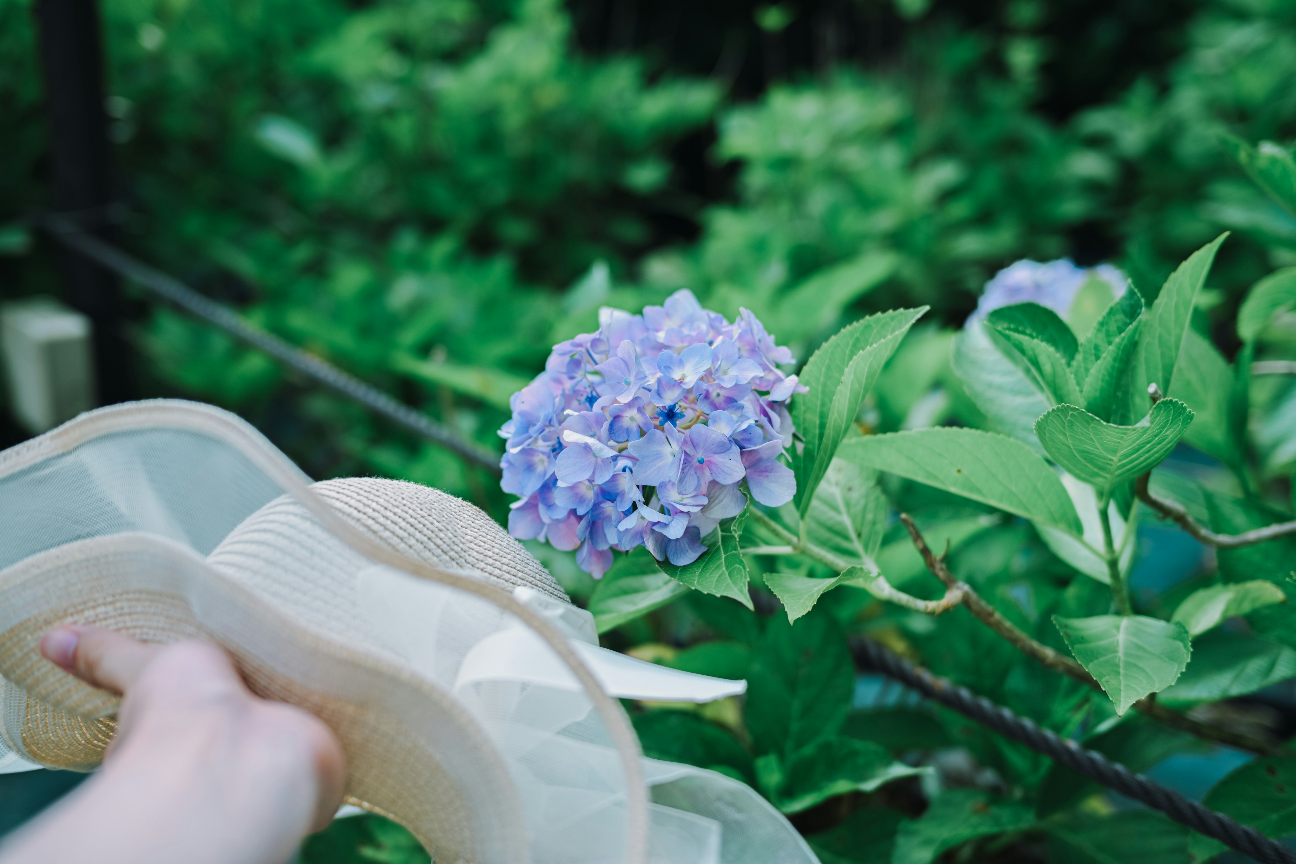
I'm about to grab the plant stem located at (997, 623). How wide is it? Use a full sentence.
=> The breadth of the plant stem located at (997, 623) is about 0.008 meters.
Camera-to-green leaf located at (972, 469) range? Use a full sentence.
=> From where the picture was taken, the green leaf located at (972, 469) is about 0.512 meters away.
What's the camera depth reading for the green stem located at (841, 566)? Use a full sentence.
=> The green stem located at (841, 566) is at a depth of 0.518 meters.
